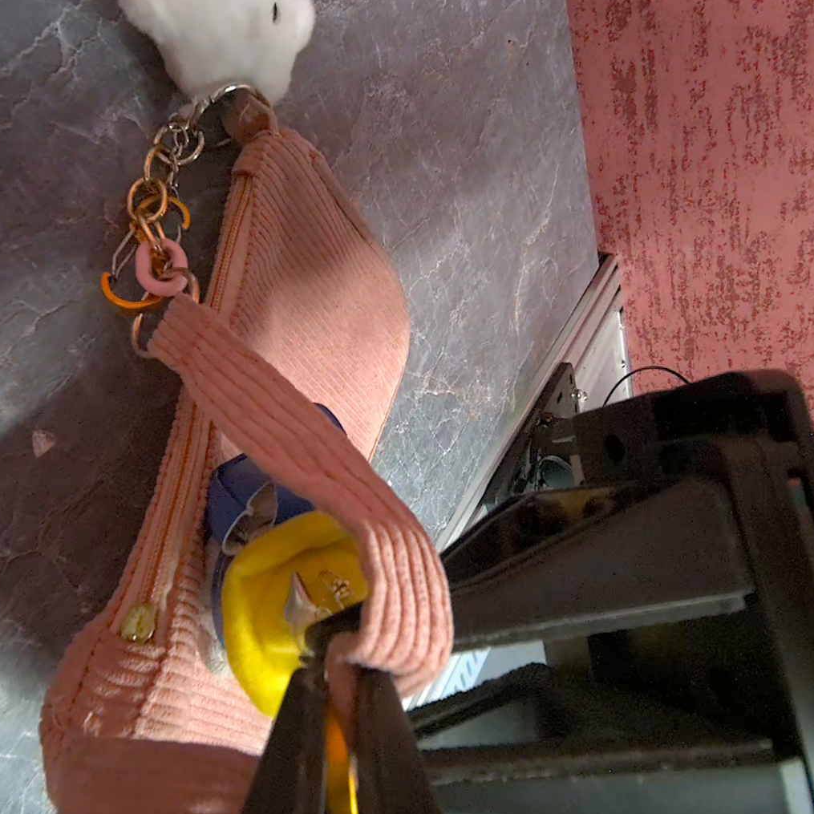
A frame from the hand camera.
- Do I correct left or right to get aligned with the bag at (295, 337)?
= left
- Along the approach vector, what's the offset from the TCP to the bag (cm)? A rough figure will do. Number only.
= 18
